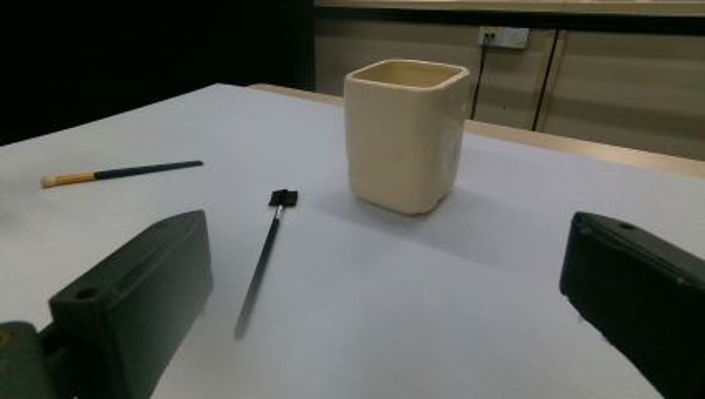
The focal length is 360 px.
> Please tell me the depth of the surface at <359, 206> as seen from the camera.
Roughly 323 mm.
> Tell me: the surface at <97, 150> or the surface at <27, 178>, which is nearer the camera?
The surface at <27, 178>.
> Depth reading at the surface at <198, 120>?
Roughly 525 mm.
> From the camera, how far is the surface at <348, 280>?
Roughly 248 mm.
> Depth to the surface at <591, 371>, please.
Roughly 185 mm.
